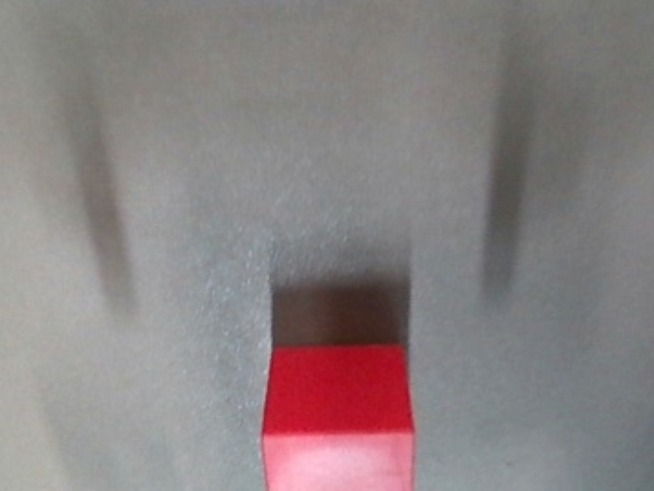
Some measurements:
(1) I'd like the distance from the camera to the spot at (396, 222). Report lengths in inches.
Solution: approximately 6.9 inches
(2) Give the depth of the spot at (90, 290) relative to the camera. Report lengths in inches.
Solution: approximately 7.1 inches
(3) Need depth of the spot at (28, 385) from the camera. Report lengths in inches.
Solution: approximately 7.6 inches
